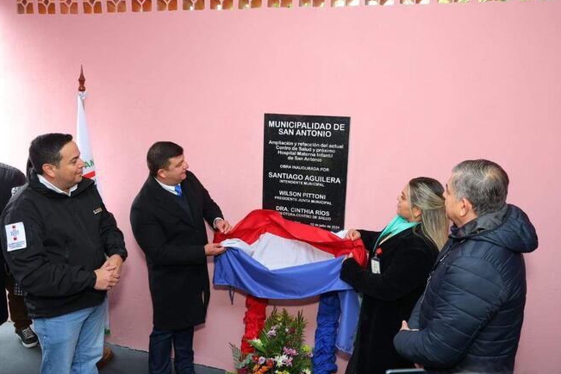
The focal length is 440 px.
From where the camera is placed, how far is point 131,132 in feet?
10.6

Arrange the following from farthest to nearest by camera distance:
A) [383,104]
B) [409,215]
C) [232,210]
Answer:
1. [232,210]
2. [383,104]
3. [409,215]

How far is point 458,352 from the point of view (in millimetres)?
1665

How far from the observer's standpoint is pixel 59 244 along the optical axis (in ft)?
7.36

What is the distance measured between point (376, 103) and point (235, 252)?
1283mm

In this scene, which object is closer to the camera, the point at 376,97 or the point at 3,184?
the point at 376,97

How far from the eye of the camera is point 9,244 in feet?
6.93

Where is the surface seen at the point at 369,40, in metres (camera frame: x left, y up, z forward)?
(-0.53, 0.87, 2.59)

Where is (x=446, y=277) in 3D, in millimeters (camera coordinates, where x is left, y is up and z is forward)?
(-629, -344, 1662)

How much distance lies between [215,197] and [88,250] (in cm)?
101

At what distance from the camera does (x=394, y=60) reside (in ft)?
8.42

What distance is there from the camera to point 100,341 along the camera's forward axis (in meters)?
2.58

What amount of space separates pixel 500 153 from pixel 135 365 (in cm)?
297

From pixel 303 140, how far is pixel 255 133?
35 cm

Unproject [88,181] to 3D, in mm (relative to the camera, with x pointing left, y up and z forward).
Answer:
(1091, 32, 2452)

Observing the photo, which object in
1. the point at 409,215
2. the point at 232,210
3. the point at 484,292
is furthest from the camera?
the point at 232,210

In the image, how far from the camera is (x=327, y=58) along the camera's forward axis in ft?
8.81

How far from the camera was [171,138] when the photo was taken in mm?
3140

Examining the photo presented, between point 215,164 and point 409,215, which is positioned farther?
point 215,164

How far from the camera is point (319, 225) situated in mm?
2904

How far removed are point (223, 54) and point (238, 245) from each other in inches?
50.1

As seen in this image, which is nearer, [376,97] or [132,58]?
[376,97]

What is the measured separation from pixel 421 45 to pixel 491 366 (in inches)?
67.1
